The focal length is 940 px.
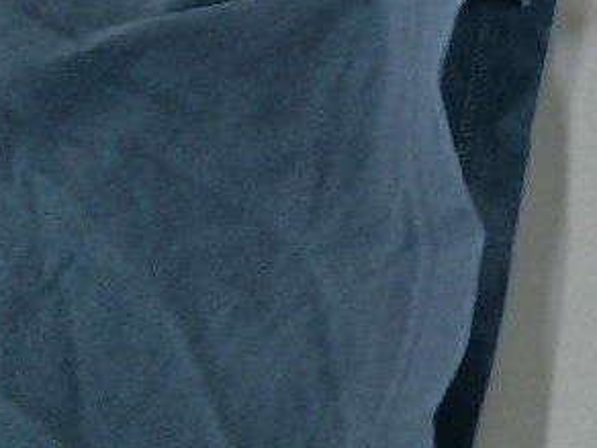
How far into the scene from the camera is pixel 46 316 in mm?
300

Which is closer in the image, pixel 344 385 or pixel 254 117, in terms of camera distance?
pixel 344 385

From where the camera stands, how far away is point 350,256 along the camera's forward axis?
0.285 metres

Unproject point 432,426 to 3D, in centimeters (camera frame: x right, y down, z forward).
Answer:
(3.5, 5.4, 24.8)

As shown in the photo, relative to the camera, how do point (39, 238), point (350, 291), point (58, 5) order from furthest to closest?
point (58, 5) > point (39, 238) > point (350, 291)

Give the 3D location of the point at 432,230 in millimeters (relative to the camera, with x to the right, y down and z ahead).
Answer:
(39, 2, 278)

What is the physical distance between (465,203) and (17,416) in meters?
0.144

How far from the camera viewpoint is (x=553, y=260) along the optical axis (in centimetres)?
25.9

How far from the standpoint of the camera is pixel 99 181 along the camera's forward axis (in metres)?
0.318

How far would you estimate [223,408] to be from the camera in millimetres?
271

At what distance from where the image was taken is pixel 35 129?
1.085ft

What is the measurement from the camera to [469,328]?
25.8cm

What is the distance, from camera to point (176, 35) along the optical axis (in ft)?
1.084

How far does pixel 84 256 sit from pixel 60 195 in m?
0.025

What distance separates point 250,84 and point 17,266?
9.3 cm

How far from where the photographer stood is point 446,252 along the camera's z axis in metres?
0.272

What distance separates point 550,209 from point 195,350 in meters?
0.111

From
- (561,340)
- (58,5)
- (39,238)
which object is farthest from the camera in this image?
(58,5)

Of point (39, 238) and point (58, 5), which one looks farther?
point (58, 5)

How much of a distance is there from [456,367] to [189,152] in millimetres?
118

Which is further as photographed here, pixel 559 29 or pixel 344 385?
pixel 559 29

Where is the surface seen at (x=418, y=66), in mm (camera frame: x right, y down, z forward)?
(38, -49, 300)

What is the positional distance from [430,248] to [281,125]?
0.069 meters
